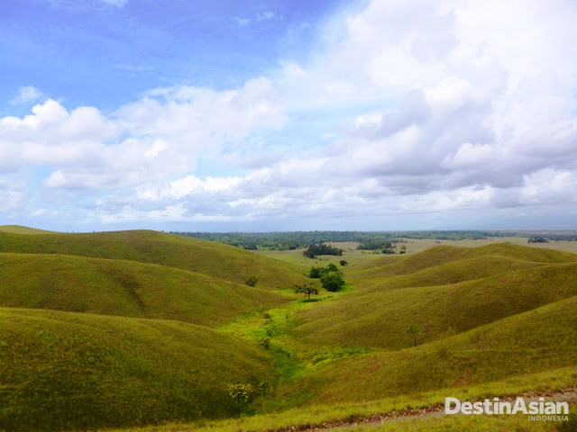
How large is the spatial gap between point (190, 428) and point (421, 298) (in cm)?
5010

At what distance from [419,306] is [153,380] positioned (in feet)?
154

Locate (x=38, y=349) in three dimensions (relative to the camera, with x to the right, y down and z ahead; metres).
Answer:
(-25.99, 13.91, 33.53)

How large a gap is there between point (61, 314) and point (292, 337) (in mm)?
40962

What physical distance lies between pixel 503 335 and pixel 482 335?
234 centimetres

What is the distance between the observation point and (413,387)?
3294 cm

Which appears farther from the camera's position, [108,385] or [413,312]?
[413,312]

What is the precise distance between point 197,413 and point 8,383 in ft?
56.5

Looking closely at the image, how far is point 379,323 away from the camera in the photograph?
60000mm

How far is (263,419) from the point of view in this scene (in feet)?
95.8

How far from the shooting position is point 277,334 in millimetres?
69875

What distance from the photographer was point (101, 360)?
117 ft

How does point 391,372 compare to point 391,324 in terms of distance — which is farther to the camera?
point 391,324

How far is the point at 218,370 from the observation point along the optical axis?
42688mm

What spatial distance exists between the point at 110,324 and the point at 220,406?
66.5ft

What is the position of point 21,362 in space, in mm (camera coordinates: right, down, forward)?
(-25833, 14158, 31188)

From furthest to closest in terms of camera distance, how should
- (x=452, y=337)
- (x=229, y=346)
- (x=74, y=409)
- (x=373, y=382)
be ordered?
1. (x=229, y=346)
2. (x=452, y=337)
3. (x=373, y=382)
4. (x=74, y=409)

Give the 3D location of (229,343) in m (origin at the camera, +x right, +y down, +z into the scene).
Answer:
(-9.72, 21.00, 53.12)

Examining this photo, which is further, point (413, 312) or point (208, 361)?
point (413, 312)

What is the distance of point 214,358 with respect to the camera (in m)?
45.4

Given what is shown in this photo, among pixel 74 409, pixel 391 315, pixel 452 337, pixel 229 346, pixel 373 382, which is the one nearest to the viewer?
pixel 74 409

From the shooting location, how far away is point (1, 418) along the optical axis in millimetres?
26016

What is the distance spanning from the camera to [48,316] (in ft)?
138
